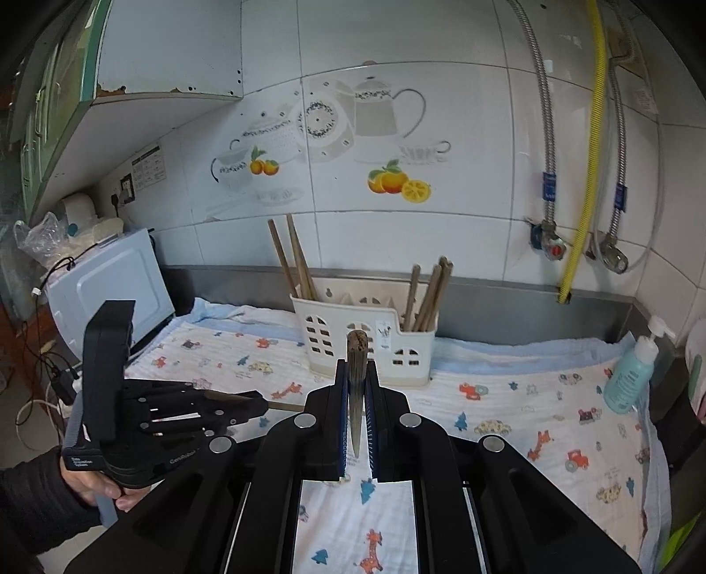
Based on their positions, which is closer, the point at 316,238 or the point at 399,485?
the point at 399,485

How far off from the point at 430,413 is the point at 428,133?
0.41 meters

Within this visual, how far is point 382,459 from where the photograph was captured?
0.07 meters

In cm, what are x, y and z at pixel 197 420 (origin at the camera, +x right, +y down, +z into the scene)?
(-11.2, 8.7, 16.1)

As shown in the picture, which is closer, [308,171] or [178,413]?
[178,413]

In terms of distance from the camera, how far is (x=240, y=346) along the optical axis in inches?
19.64

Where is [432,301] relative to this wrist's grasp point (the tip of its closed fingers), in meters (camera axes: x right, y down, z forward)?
(0.081, -0.035, 0.144)

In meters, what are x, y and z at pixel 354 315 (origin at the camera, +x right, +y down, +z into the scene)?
(0.003, 0.019, 0.336)

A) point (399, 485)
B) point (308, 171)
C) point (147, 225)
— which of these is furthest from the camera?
point (147, 225)

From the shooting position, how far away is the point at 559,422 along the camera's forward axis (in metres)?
0.27

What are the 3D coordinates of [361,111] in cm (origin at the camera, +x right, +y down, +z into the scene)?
(1.4, -29.3, 34.9)

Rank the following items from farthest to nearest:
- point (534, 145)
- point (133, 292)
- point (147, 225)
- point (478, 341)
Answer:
point (147, 225), point (133, 292), point (478, 341), point (534, 145)

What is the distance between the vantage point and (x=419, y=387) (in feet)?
1.26

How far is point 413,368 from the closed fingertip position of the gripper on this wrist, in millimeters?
257

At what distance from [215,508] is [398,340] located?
0.31 m

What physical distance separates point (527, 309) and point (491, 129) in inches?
11.81

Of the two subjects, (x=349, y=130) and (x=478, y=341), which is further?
(x=478, y=341)

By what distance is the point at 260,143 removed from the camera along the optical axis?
417 millimetres

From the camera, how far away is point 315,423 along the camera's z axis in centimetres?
7.7

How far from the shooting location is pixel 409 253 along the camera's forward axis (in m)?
0.45

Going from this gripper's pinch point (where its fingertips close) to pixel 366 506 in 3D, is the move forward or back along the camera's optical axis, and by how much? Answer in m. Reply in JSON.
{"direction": "forward", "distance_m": 0.105}

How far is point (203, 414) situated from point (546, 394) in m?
0.44

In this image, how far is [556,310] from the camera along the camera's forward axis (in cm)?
38.0

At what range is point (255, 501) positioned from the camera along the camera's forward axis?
4.8 cm

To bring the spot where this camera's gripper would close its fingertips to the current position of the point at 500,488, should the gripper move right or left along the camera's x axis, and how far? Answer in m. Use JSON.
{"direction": "right", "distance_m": 0.035}

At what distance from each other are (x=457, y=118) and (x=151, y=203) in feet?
2.48

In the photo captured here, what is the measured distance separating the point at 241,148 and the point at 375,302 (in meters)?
0.39
